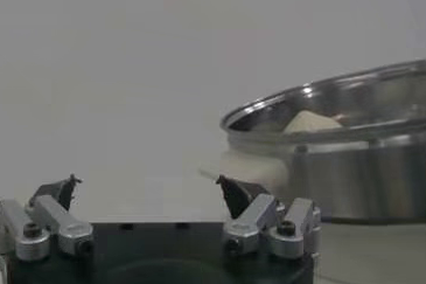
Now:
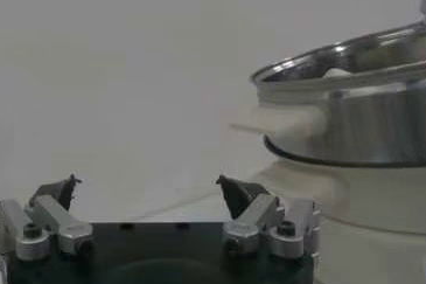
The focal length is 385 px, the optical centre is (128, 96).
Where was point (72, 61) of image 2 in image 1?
[52, 93]
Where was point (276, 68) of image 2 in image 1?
[247, 109]
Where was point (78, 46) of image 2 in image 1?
[58, 78]
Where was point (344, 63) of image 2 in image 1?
[315, 105]
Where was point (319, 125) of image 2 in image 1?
[282, 178]
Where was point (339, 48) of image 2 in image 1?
[307, 89]
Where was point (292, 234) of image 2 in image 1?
on the gripper
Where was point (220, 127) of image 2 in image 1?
[200, 159]
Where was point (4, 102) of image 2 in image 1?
out of view
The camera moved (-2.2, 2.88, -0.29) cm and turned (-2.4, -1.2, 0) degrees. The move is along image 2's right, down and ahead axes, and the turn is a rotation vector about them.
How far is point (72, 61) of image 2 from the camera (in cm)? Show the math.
Match in image 1: (52, 93)
Lens distortion: small
With the camera's turn undone = (52, 93) rotated by (2.4, 1.2, 0) degrees = (60, 77)
Parallax in y = 77 - 61 = 16 px
Pixels from centre = 77 - 96 = -19 px
Depth = (focal length * move down - pixels from centre * move ahead) / parallax = (385 * 2.88 - (-19) * (-0.29)) / 16 = (1108.8 - 5.51) / 16 = 1103.29 / 16 = 69.0 cm
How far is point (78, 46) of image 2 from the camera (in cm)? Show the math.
Match in image 1: (58, 78)
Lens distortion: small
With the camera's turn undone = (58, 78) rotated by (2.4, 1.2, 0) degrees = (66, 62)
Parallax in y = 62 - 46 = 16 px
Pixels from centre = 62 - 96 = -34 px
Depth = (focal length * move down - pixels from centre * move ahead) / parallax = (385 * 2.88 - (-34) * (-0.29)) / 16 = (1108.8 - 9.86) / 16 = 1098.94 / 16 = 68.7 cm
